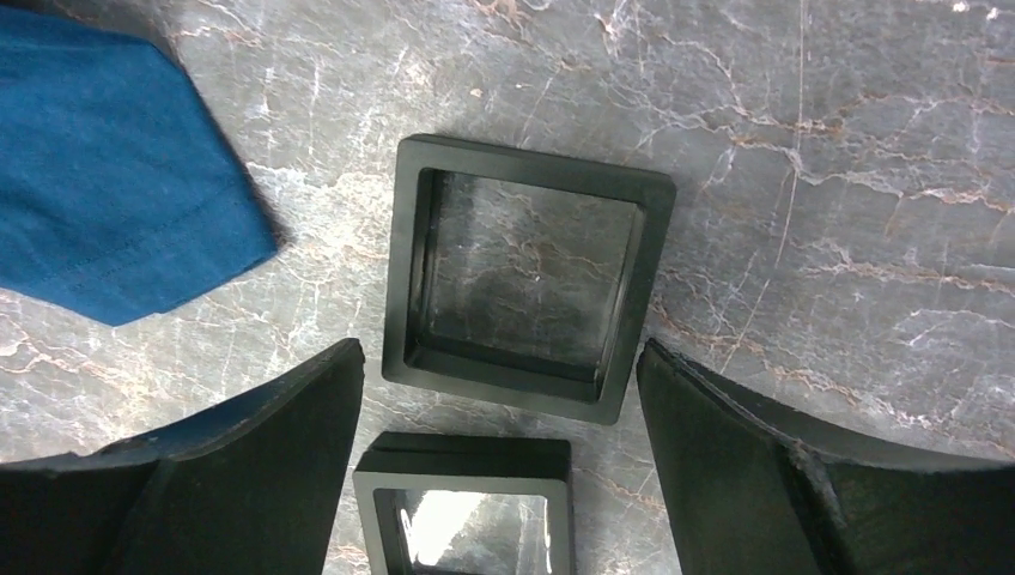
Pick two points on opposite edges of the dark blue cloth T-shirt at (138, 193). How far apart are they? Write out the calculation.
Actual size ≈ 9.1 cm
Edges: (138, 38), (138, 318)
Size in pixels = 318 - 38 = 280 px
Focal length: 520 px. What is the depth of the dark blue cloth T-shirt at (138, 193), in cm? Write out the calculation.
Distance = focal length · actual size / size in pixels = 520 · 9.1 / 280 = 16.9 cm
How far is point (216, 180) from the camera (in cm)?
16.3
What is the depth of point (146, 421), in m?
0.20
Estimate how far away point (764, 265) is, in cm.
14.3
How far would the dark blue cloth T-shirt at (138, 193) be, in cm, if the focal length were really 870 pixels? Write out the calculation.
Distance = focal length · actual size / size in pixels = 870 · 9.1 / 280 = 28.3 cm
